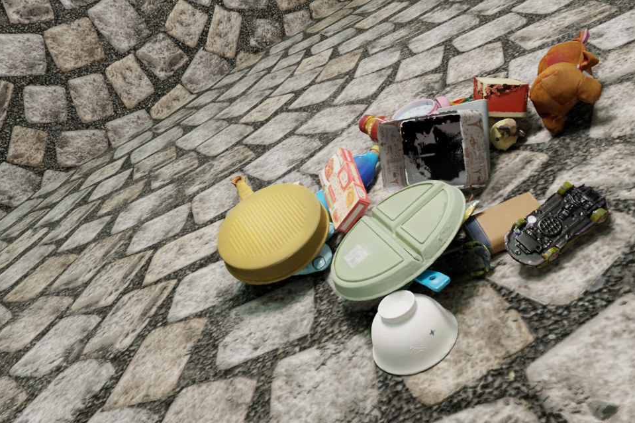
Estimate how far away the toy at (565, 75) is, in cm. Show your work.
Edges: (528, 97), (598, 59)
True size ~ 14.1 cm
Size in the image = sqrt((598 - 528)**2 + (97 - 59)**2) = 80 px
Focal length ~ 610 px
Distance from the camera = focal length * true size / size in the image = 610 * 14.1 / 80 = 107.5 cm
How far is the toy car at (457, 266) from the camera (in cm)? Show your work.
Edges: (415, 281), (490, 252)
True size ~ 11.3 cm
Size in the image = sqrt((490 - 415)**2 + (281 - 252)**2) = 80 px
Distance from the camera = focal length * true size / size in the image = 610 * 11.3 / 80 = 86.2 cm
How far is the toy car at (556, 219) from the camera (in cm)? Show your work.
Edges: (512, 258), (598, 192)
True size ~ 14.4 cm
Size in the image = sqrt((598 - 512)**2 + (258 - 192)**2) = 108 px
Distance from the camera = focal length * true size / size in the image = 610 * 14.4 / 108 = 81.3 cm
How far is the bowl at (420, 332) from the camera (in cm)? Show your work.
Edges: (370, 332), (457, 332)
True size ~ 11.1 cm
Size in the image = 457 - 370 = 87 px
Distance from the camera = focal length * true size / size in the image = 610 * 11.1 / 87 = 77.8 cm
